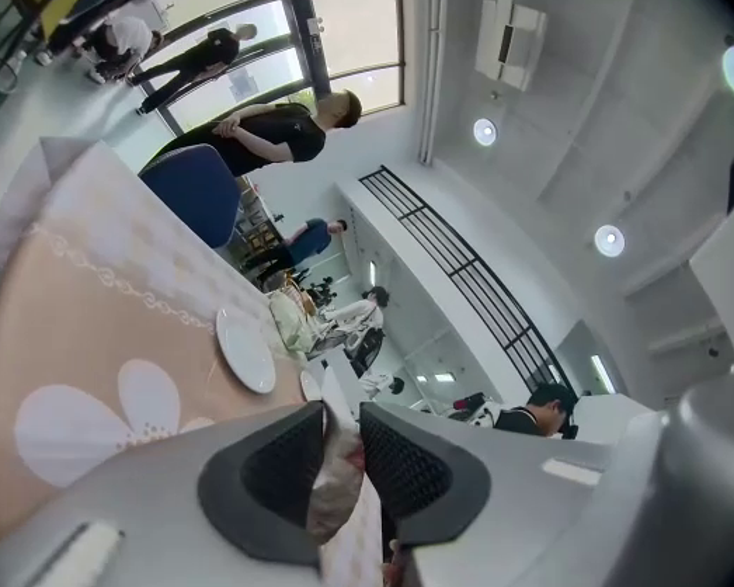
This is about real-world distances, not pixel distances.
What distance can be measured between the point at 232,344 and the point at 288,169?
13.963 feet

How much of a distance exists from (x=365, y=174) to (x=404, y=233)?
1.913 m

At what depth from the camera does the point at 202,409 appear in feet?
0.495

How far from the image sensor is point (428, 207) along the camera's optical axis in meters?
4.198

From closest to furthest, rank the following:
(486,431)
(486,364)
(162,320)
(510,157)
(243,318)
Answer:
(486,431) → (162,320) → (243,318) → (486,364) → (510,157)

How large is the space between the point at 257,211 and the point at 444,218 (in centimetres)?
343.1

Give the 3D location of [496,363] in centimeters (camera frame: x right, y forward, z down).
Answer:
(195.3, 288.3, 102.0)

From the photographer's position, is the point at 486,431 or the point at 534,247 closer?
the point at 486,431

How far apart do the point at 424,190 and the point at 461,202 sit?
2.722 feet

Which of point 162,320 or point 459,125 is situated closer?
point 162,320

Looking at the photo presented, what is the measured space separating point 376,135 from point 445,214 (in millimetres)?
2195

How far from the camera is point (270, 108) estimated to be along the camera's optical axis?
35.78 inches

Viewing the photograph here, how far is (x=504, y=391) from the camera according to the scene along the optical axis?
8.838ft

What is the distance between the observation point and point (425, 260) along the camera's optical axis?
3.682m

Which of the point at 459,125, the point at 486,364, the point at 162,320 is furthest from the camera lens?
the point at 459,125

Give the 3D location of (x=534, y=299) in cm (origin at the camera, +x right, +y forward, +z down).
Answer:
(294.5, 328.5, 9.1)

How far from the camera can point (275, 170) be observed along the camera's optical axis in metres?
3.399

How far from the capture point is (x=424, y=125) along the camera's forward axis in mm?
4072

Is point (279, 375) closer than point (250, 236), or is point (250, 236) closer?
point (279, 375)

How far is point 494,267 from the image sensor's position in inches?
140.64

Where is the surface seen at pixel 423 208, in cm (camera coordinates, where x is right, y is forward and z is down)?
(118.0, 422.7, -175.8)

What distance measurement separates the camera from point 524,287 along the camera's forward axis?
3389mm

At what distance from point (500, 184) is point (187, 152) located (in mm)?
5281
